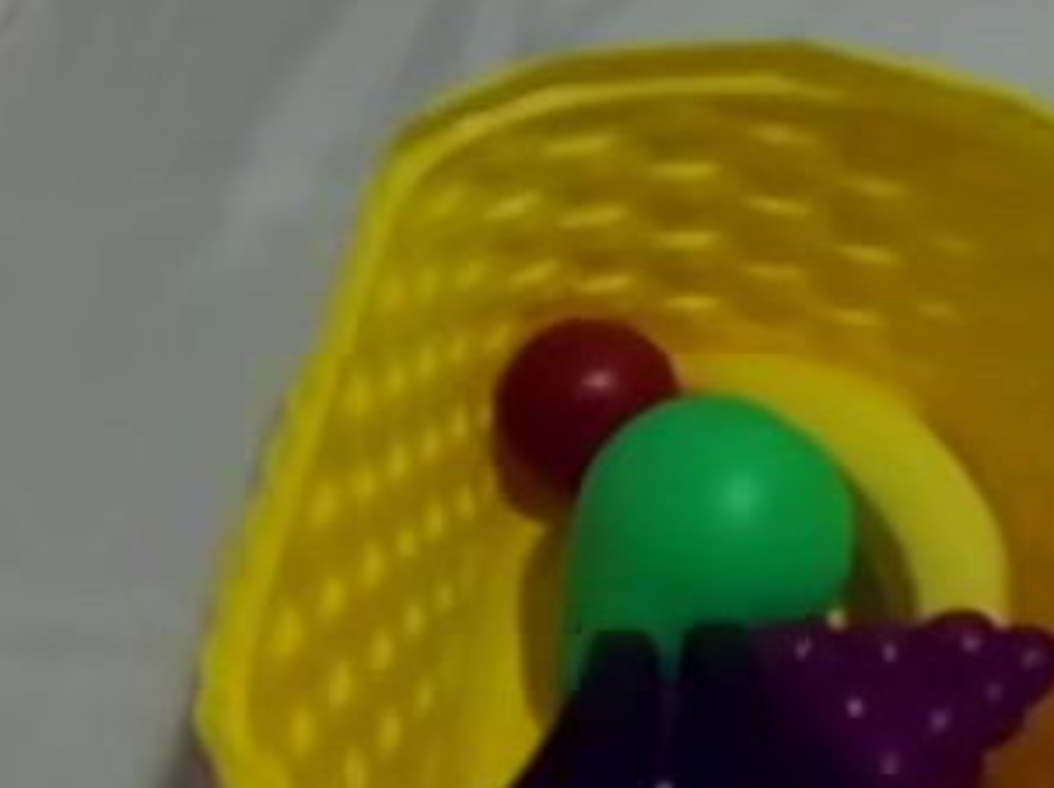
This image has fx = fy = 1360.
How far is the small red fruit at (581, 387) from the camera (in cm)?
36.5
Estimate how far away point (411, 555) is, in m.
0.320
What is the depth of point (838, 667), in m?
0.281
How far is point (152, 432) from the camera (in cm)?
42.0
